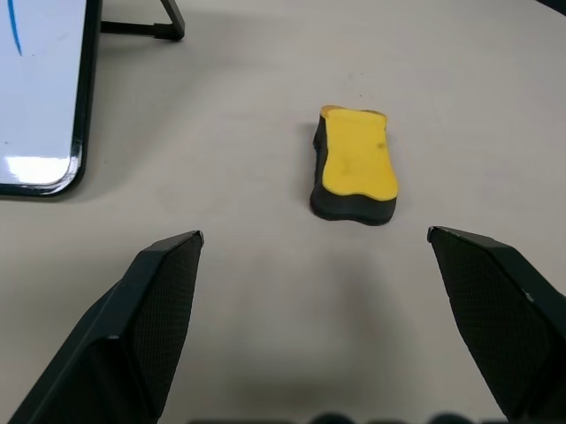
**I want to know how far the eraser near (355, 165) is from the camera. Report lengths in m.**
Depth: 0.168 m.

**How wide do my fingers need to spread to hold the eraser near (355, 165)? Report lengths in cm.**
About 3.8 cm across.

